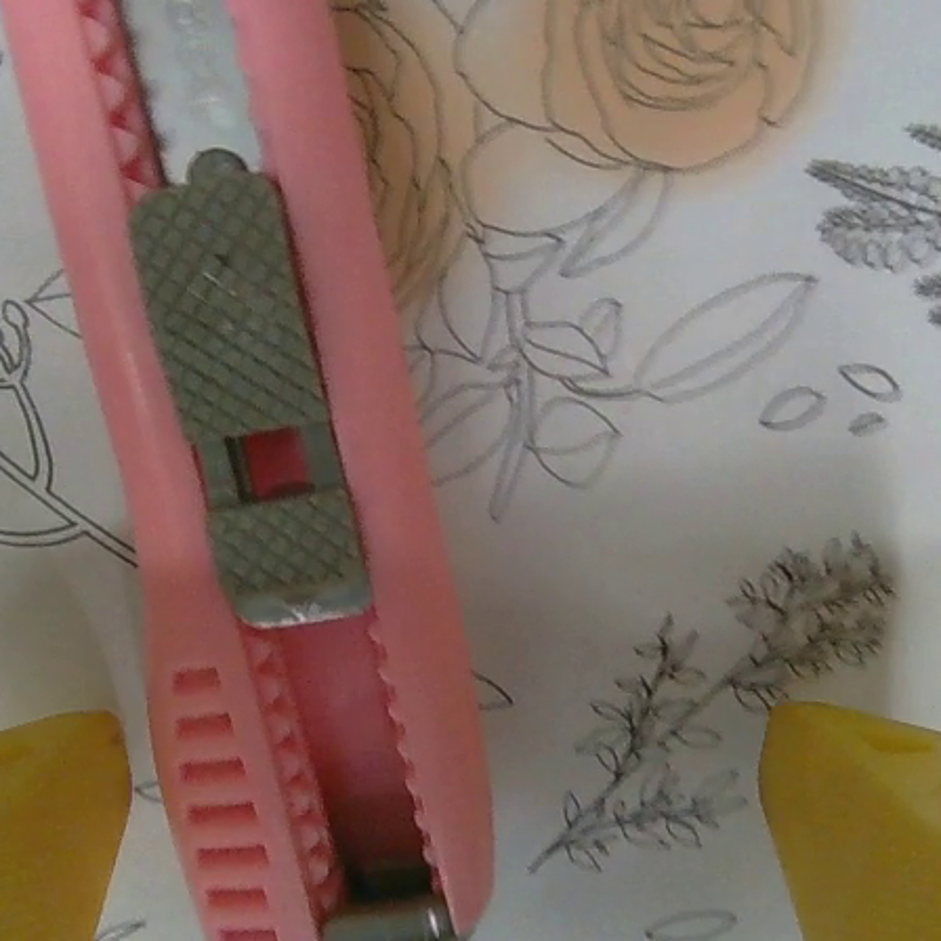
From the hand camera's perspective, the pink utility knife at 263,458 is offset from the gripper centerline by 1.5 in up.
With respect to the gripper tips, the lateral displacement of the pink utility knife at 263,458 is 0.7 in left.
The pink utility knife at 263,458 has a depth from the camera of 3.0 in.
